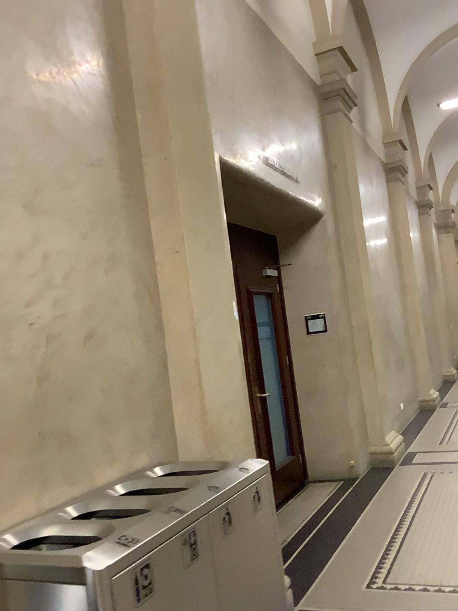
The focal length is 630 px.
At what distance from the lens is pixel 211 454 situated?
10.1 ft

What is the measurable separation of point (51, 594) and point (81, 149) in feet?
6.01

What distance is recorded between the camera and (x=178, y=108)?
10.6ft

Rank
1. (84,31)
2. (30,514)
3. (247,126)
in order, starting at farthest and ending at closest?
1. (247,126)
2. (84,31)
3. (30,514)

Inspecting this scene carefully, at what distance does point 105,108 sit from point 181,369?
51.2 inches

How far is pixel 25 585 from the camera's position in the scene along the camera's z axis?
1.61 metres

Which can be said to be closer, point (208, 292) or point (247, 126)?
point (208, 292)

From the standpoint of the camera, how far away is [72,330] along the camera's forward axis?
2493 millimetres

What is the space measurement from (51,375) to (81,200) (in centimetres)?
79

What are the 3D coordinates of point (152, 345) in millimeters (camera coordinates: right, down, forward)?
(-372, 193, 3041)

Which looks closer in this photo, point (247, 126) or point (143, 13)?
point (143, 13)

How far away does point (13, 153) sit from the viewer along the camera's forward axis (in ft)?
7.61

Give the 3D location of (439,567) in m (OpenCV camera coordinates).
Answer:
(1.26, 1.56, 3.79)

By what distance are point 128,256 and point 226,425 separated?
98 centimetres

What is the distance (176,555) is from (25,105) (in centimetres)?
173

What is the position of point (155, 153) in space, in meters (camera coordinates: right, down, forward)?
(-0.37, -0.76, 3.14)

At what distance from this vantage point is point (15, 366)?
2173 mm

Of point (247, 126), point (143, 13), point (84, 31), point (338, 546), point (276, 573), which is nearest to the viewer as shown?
point (276, 573)

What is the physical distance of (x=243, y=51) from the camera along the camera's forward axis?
489cm

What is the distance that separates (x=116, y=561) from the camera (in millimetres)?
1610

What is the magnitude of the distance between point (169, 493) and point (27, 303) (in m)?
0.85

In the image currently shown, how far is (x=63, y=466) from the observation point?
233 cm
